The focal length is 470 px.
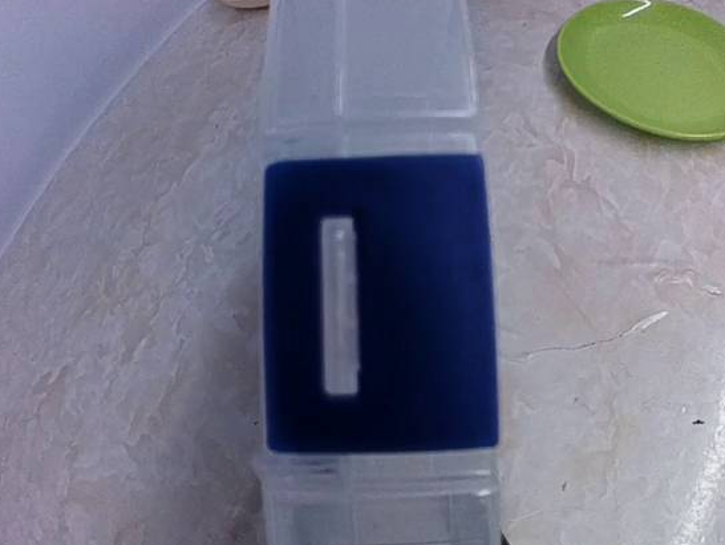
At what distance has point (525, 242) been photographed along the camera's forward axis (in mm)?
235

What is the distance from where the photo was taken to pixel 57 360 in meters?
0.306

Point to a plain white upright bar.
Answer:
(339, 303)

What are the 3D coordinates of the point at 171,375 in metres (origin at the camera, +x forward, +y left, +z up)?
(0.266, 0.116, -0.063)

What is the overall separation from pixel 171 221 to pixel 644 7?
1.295ft

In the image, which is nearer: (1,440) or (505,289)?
(505,289)

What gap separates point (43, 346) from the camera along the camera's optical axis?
1.049 ft

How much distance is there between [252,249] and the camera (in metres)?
0.291

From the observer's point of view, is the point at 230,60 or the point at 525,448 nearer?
the point at 525,448

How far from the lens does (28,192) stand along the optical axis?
44.7 centimetres

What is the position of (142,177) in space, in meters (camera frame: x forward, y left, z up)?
(0.369, 0.190, 0.081)

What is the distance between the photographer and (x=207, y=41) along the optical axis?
0.452 metres

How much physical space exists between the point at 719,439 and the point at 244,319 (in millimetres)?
257

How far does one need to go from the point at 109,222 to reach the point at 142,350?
13.8cm

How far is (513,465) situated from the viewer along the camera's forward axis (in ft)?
0.618

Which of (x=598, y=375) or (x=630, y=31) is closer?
(x=598, y=375)

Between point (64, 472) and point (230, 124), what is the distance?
29.4cm

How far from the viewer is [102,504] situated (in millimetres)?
240
